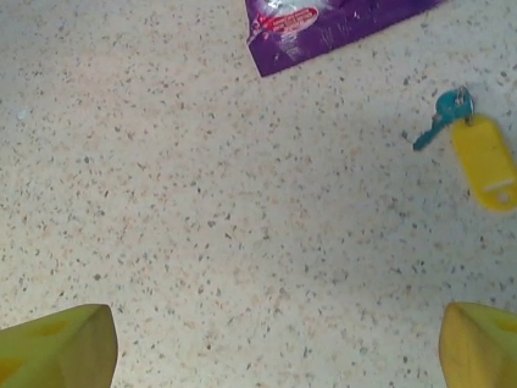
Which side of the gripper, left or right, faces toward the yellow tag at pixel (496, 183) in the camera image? Right.
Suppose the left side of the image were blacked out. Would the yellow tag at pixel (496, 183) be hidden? No.
